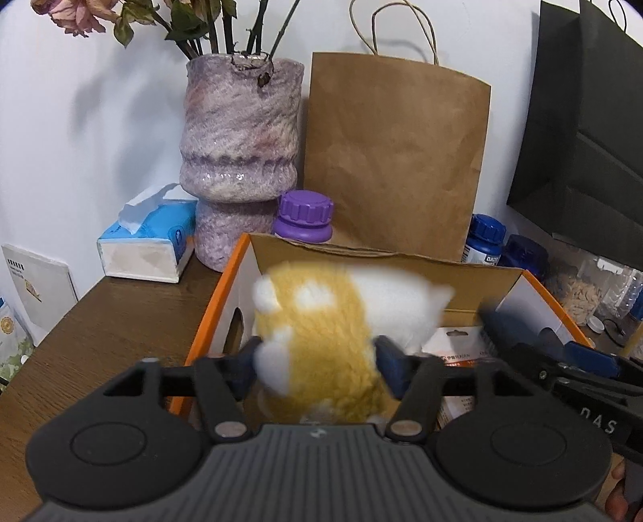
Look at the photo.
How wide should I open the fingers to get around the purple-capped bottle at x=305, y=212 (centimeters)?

roughly 5.2 cm

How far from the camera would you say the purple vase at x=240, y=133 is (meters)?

Roughly 0.244 m.

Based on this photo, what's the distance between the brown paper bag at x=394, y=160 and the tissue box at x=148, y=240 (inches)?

About 10.6 in apart.

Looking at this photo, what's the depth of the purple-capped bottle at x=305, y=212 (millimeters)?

The purple-capped bottle at x=305, y=212 sits about 281 mm away.

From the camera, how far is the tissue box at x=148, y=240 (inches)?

The camera is 10.9 in from the tissue box at x=148, y=240.

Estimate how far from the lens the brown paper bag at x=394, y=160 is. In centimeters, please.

That's 28.8 cm.

